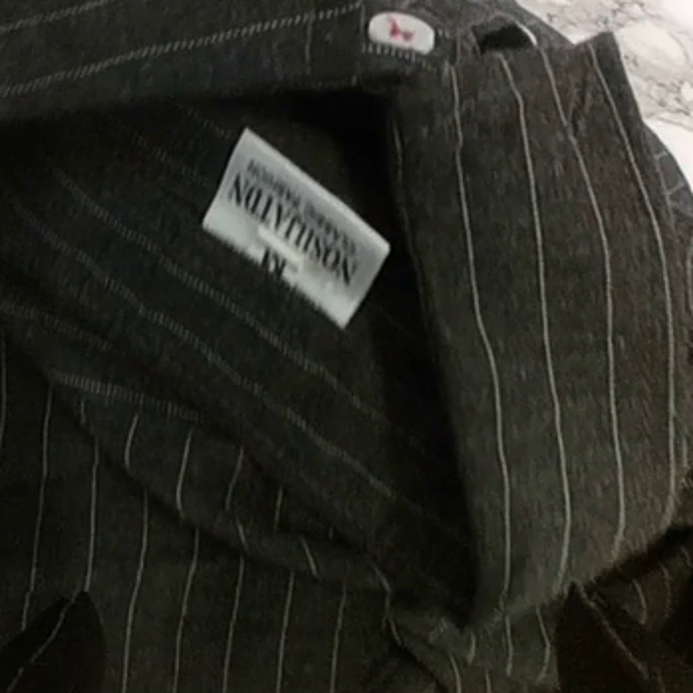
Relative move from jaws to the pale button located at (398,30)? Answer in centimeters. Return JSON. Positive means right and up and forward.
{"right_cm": 1.1, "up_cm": 8.2, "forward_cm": 5.2}
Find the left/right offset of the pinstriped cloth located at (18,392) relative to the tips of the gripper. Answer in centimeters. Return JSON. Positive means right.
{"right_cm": -6.7}
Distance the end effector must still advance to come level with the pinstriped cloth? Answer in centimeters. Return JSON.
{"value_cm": 4.9}
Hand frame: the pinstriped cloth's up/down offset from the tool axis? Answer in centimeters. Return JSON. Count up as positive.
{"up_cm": 1.1}
